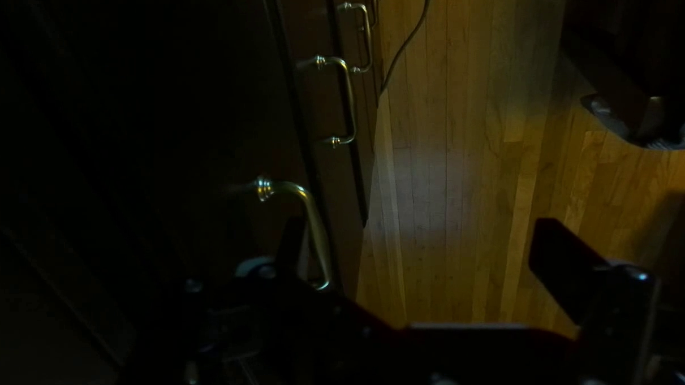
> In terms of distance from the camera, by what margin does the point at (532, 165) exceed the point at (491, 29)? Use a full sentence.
With the point at (491, 29) set to zero depth, the point at (532, 165) sits at 0.26 m.
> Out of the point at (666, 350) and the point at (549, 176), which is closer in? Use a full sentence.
In this photo, of the point at (666, 350) and the point at (549, 176), the one closer to the camera is the point at (666, 350).
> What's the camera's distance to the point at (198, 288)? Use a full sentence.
The camera sees the point at (198, 288) at a depth of 0.11 m.
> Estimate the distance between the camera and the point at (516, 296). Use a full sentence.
Along the camera's viewing axis, the point at (516, 296) is 1.91 m out.
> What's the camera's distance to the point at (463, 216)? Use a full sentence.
The point at (463, 216) has a depth from the camera of 1.65 m.
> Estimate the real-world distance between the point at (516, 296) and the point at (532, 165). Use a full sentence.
distance from the point at (516, 296) to the point at (532, 165) is roughly 0.73 m
